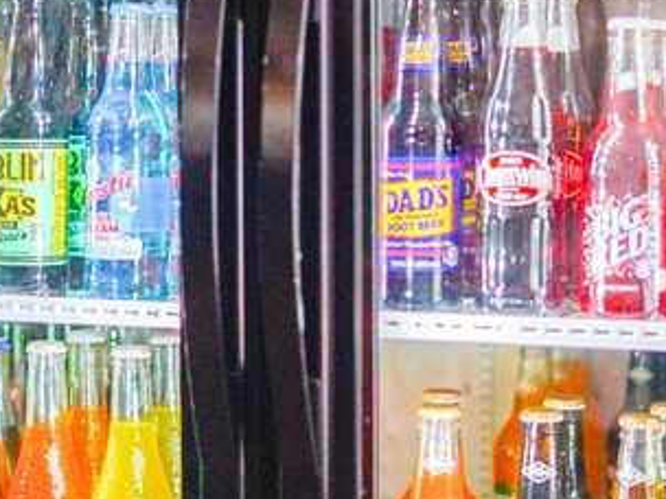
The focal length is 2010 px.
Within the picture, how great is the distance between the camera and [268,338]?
183cm

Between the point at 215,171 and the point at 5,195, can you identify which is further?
the point at 5,195

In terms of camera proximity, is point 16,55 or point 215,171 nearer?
point 215,171

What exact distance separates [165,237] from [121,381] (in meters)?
0.18

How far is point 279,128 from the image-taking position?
1801 mm

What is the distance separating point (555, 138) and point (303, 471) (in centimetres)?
47

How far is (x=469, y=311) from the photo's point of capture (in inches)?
77.9

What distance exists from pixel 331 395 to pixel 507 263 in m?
0.29

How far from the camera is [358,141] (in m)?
1.85

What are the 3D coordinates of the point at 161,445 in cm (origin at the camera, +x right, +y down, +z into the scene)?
(-19, 22, 222)

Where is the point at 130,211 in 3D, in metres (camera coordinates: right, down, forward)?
(-0.22, -0.04, 2.14)

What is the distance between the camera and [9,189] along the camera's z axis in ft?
7.15

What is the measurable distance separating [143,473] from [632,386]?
0.55 metres

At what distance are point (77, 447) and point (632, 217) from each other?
679mm

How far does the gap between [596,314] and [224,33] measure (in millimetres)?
475

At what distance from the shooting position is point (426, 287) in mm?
2055

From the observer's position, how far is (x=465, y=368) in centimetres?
230

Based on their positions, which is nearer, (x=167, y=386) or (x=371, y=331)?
(x=371, y=331)

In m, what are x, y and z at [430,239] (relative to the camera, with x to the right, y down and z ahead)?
(0.10, -0.01, 2.06)

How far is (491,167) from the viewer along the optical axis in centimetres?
208

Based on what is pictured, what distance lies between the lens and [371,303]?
1.87 metres
